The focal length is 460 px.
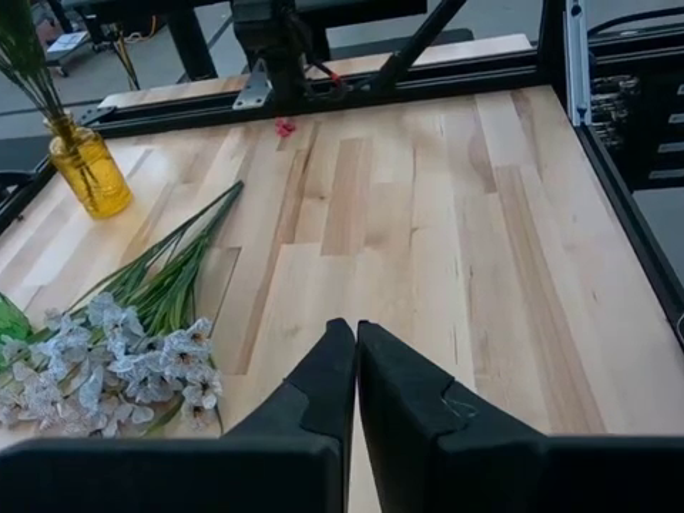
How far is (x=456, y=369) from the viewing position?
34.8cm

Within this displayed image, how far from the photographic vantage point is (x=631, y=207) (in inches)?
17.22

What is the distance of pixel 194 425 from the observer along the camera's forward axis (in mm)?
347

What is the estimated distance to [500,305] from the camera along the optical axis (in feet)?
1.26

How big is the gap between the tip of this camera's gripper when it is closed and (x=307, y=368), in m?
0.03

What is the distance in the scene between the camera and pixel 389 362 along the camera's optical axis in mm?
82

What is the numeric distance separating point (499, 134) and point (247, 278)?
343 millimetres

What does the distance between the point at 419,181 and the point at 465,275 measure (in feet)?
0.49

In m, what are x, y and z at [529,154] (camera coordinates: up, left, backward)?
(0.113, -0.206, -0.522)

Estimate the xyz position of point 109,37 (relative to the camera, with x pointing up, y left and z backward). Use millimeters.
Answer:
(504, 537, -1026)

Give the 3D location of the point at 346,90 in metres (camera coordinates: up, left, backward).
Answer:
(0.237, -0.006, -0.661)

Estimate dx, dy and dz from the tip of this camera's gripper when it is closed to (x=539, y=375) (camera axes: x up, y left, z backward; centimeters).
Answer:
(-6.5, -13.7, -22.6)

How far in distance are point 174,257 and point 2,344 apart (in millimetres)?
176

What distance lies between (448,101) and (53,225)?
551mm

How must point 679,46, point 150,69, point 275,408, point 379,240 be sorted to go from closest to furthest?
point 275,408, point 379,240, point 679,46, point 150,69

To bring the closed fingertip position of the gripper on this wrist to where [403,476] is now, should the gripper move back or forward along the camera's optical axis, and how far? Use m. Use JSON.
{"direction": "back", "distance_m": 0.040}

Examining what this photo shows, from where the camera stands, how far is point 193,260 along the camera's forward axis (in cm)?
44.7

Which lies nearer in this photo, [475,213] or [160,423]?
[160,423]

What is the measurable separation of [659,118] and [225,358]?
0.64 metres

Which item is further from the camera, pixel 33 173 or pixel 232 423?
pixel 33 173

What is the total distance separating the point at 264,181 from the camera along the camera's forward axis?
0.57 metres

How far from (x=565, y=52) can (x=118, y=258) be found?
0.58m

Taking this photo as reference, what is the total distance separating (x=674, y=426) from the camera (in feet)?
0.97

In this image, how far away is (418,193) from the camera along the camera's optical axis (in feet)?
1.66

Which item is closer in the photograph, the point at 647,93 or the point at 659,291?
the point at 659,291

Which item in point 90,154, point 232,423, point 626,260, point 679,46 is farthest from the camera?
point 679,46

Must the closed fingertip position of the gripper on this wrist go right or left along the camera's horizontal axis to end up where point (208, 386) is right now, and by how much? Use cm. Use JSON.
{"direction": "left", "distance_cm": 10.5}
